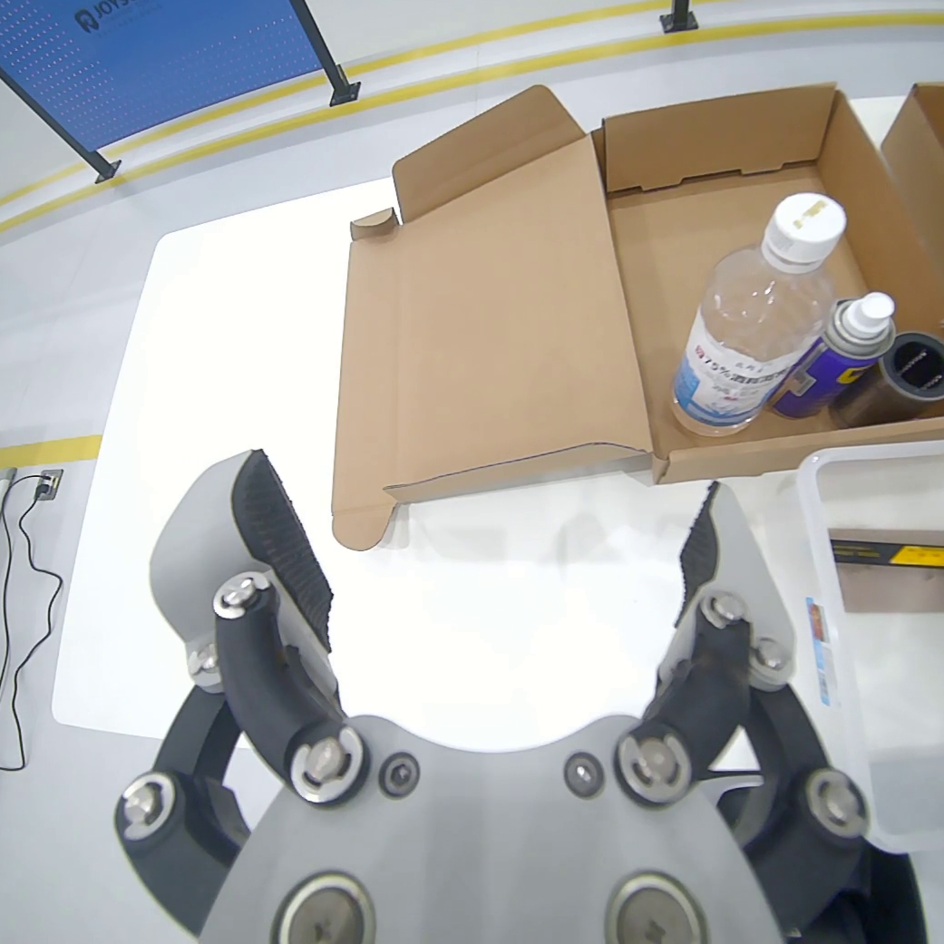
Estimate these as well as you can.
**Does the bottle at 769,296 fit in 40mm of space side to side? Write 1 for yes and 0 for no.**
0

